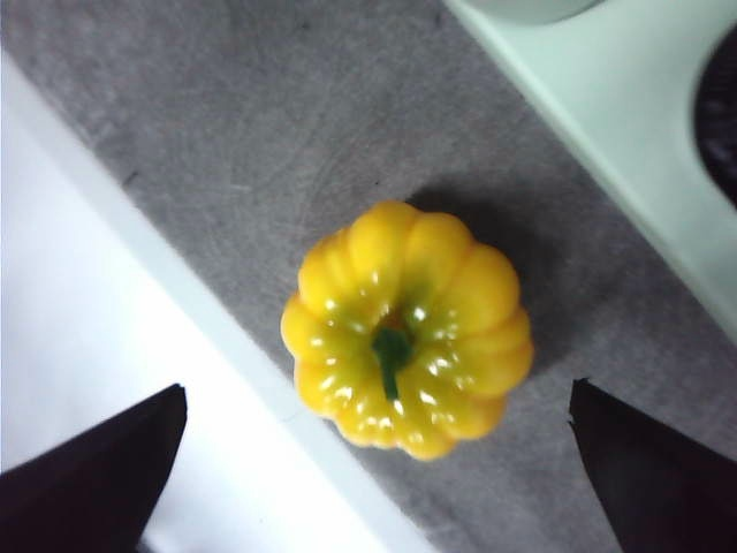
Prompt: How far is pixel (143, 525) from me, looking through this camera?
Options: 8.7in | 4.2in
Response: 4.2in

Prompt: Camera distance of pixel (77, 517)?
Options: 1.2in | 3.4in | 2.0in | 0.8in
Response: 3.4in

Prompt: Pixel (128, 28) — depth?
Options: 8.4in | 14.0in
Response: 8.4in

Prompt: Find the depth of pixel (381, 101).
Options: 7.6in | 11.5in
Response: 7.6in

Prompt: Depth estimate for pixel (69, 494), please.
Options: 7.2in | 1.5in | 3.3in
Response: 3.3in

